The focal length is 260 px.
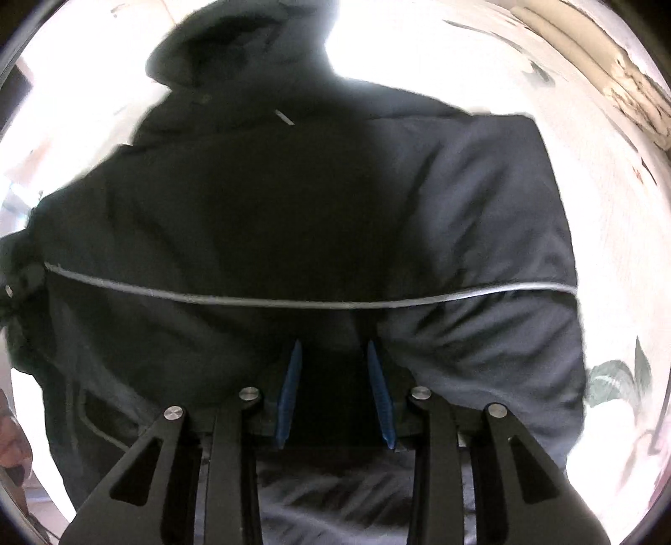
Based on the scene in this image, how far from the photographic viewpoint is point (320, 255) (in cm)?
13.4

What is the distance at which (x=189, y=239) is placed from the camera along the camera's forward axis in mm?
143

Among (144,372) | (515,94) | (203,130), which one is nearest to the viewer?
(144,372)

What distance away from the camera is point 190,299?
0.134 metres

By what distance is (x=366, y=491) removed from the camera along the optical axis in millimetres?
98

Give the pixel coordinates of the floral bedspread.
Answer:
(616, 260)

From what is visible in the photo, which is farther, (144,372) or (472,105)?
(472,105)

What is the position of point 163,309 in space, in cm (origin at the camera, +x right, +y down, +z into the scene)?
(-10.5, 1.8, 13.3)

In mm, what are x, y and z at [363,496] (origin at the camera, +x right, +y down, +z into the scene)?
(15, 110, 96)

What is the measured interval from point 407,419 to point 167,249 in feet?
0.532

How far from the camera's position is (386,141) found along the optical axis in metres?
0.148

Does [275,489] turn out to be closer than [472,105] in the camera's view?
Yes

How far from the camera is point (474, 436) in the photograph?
61 mm

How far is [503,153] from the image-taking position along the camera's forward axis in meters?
0.138

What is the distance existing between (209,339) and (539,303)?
186 mm

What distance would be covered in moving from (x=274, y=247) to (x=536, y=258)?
0.155 m

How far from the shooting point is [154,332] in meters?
0.131

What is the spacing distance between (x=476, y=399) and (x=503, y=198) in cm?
11.8
